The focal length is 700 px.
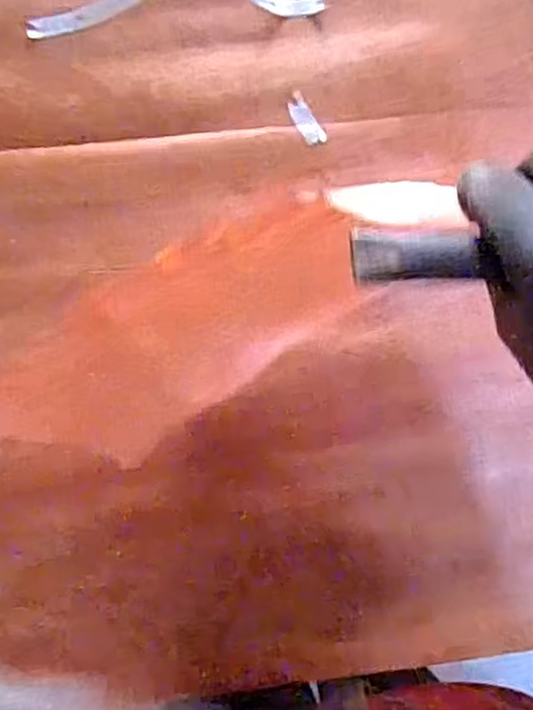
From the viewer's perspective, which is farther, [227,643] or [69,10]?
[69,10]

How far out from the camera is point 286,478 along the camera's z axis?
0.438 m

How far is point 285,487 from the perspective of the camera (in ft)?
1.435

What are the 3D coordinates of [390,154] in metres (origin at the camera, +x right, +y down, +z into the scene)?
(0.081, -0.132, 0.456)

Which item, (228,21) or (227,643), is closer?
(227,643)

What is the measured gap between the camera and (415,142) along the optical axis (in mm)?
455

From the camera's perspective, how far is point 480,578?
1.437ft

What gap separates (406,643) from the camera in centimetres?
42.9

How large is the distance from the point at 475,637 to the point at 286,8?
1.404 feet

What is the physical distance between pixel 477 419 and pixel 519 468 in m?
0.040

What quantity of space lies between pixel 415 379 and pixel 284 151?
0.559 ft

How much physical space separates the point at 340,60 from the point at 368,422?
0.242m

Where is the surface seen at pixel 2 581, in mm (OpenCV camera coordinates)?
(-164, 141, 437)

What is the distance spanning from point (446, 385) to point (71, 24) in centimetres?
34.8

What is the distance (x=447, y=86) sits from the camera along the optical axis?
0.459 metres

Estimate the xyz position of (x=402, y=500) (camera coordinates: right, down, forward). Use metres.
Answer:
(0.085, 0.092, 0.442)

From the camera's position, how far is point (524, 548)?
0.440 metres

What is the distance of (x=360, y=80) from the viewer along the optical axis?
0.461 m

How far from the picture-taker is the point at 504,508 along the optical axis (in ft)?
1.449

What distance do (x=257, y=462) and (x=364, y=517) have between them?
0.076m
